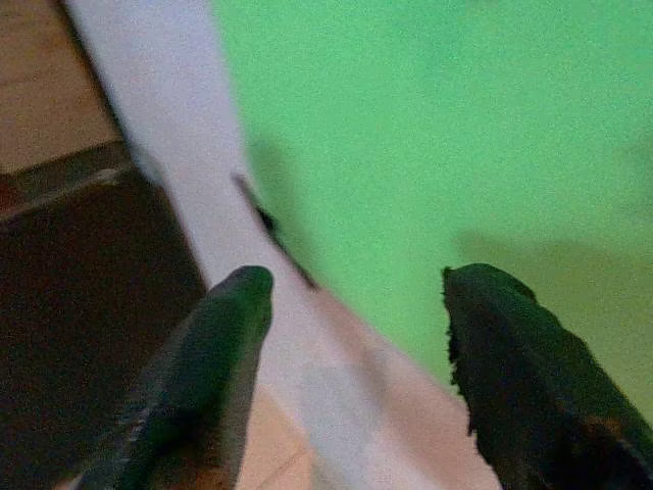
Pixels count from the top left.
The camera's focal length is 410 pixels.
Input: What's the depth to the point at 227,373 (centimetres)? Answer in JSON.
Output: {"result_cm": 6.5}
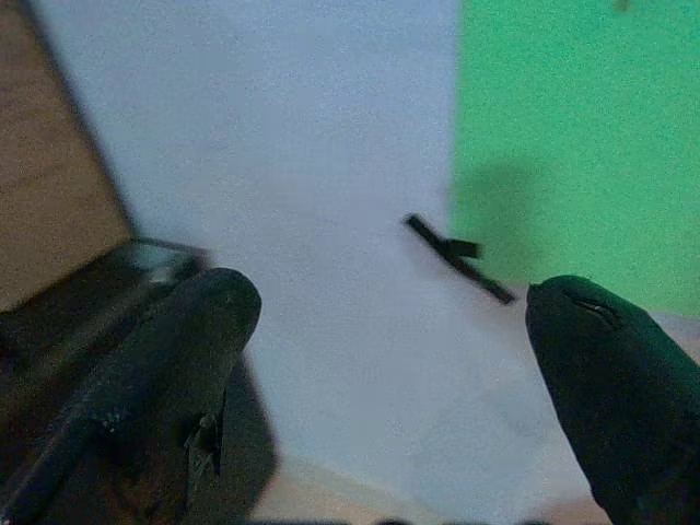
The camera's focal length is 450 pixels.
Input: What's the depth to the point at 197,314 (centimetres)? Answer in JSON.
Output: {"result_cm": 7.7}
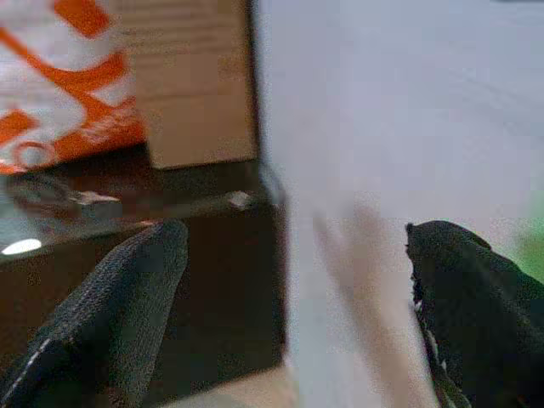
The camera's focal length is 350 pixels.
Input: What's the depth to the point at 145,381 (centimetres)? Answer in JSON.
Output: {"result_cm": 7.2}
